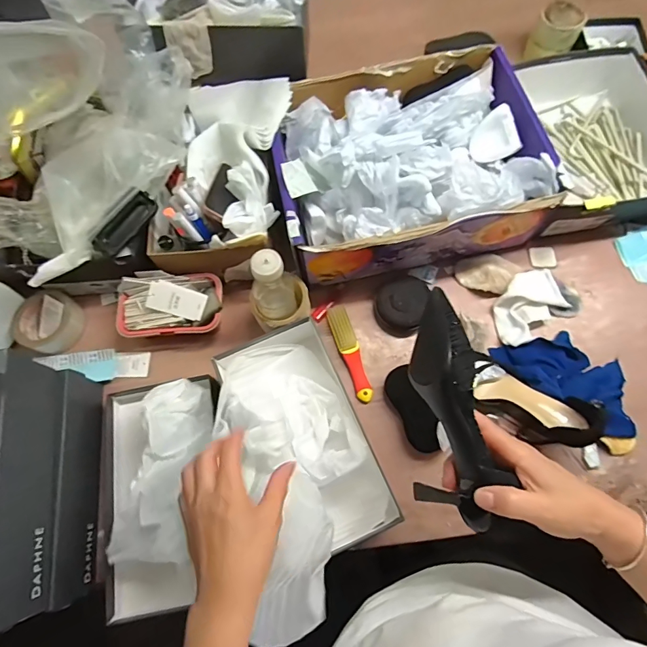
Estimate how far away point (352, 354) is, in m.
0.645
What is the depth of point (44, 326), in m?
0.666
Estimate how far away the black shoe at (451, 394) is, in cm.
38.1
